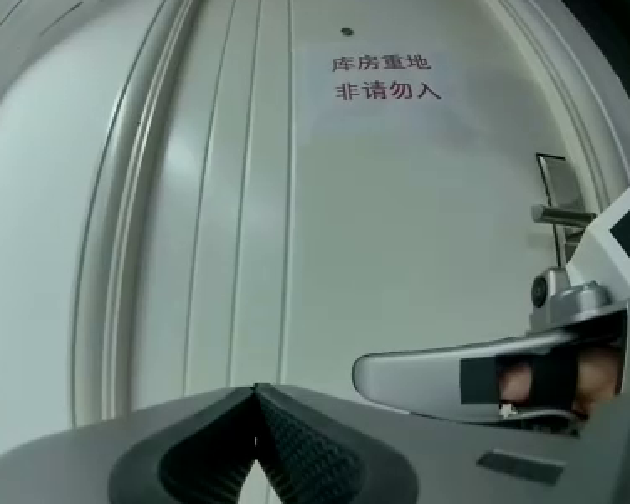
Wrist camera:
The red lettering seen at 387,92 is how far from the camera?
16.7 inches

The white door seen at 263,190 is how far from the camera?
15.8 inches

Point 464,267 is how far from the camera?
14.1 inches

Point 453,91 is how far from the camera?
16.4 inches

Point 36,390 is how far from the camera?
11.7 inches

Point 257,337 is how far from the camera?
13.8 inches

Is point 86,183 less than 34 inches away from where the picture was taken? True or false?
True

